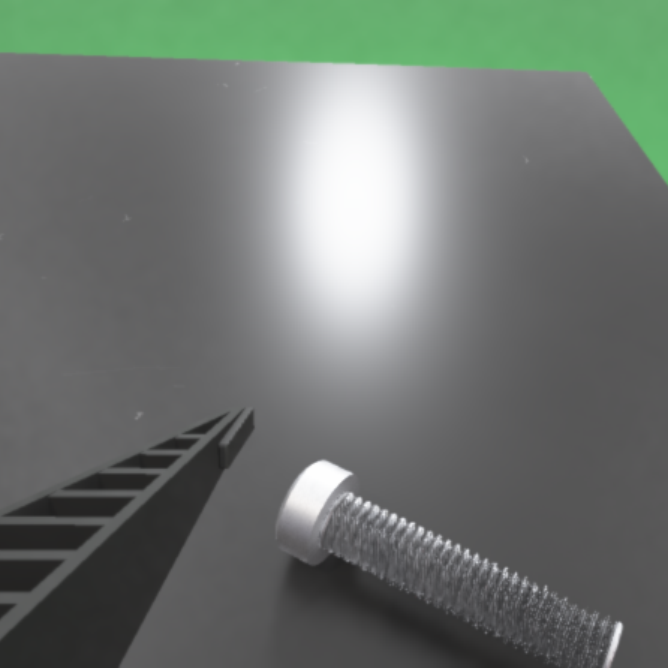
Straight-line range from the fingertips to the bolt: 69 mm.
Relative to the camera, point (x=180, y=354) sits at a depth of 320 mm.
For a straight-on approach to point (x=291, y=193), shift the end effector 87 mm to the left and 42 mm up.
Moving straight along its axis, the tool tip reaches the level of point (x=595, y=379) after 147 mm.
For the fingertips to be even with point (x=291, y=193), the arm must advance 272 mm.
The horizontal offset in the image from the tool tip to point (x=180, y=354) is 114 mm to the left.
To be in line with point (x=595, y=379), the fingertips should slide 65 mm to the right.
